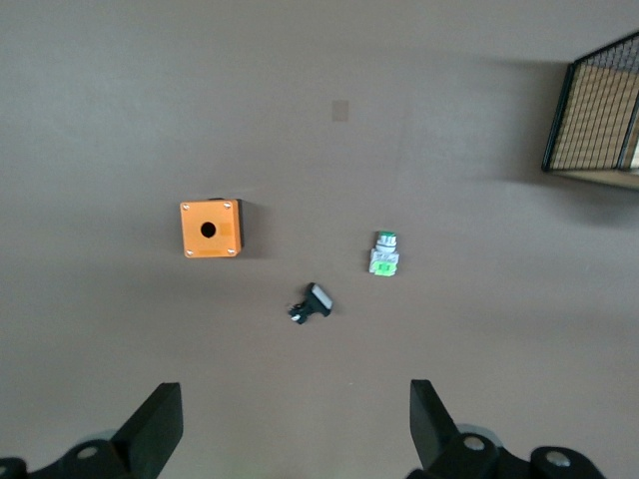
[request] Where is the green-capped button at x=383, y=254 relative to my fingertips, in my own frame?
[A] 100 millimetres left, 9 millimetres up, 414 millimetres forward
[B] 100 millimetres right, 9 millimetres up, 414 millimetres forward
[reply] B
